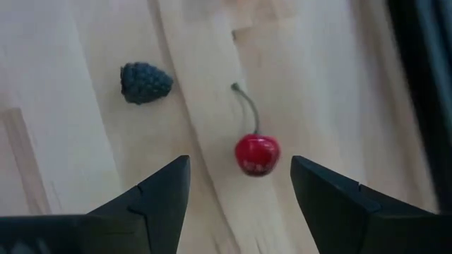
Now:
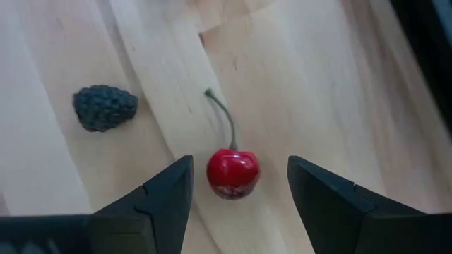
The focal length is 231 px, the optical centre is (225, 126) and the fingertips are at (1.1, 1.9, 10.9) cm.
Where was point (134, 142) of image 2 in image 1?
[163, 119]
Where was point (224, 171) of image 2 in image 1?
[250, 152]
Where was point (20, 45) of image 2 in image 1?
[67, 15]
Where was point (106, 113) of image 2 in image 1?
[148, 88]
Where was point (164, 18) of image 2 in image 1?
[202, 11]
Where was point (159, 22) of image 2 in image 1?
[198, 15]
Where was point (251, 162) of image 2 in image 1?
[273, 145]
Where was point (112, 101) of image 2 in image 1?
[154, 79]
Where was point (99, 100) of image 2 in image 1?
[144, 76]
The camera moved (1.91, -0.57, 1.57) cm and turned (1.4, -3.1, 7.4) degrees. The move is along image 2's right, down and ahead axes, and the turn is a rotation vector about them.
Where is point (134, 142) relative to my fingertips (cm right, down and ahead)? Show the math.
In image 1: (163, 119)
Lens distortion: small
Corrected for the turn = (163, 119) rotated by (-1.4, 3.1, -7.4) degrees = (176, 132)
Shift in x = 176 − 134 = 42 px
Pixels from centre = 176 − 225 = -49 px
Depth = (focal length × move right − pixels from centre × move ahead) ÷ shift = (231 × 1.91 − (-49) × 1.57) ÷ 42 = (441.21 − (-76.93)) ÷ 42 = 518.14 ÷ 42 = 12.3 cm
Right of the camera = (x − centre x) × depth ÷ focal length = (134 − 225) × 12.3 ÷ 231 = -4.8 cm
Down from the camera = (y − centre y) × depth ÷ focal length = (142 − 126) × 12.3 ÷ 231 = 0.9 cm
From the fingertips = (right, down, depth) − fingertips = (-4.8, 0.9, 12.3) − (1.1, 1.9, 10.9) = (-5.9, -1.0, 1.4) cm
Between the fingers? no
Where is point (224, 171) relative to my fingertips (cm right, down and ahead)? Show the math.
In image 1: (250, 152)
Lens distortion: small
Corrected for the turn = (250, 152) rotated by (-1.4, 3.1, -7.4) degrees = (266, 154)
Shift in x = 266 − 224 = 42 px
Pixels from centre = 266 − 225 = 41 px
Depth = (focal length × move right − pixels from centre × move ahead) ÷ shift = (231 × 1.91 − 41 × 1.57) ÷ 42 = (441.21 − 64.37) ÷ 42 = 376.84 ÷ 42 = 9.0 cm
Right of the camera = (x − centre x) × depth ÷ focal length = (224 − 225) × 9.0 ÷ 231 = 0.0 cm
Down from the camera = (y − centre y) × depth ÷ focal length = (171 − 126) × 9.0 ÷ 231 = 1.8 cm
From the fingertips = (right, down, depth) − fingertips = (0.0, 1.8, 9.0) − (1.1, 1.9, 10.9) = (-1.1, -0.1, -1.9) cm
Between the fingers? yes
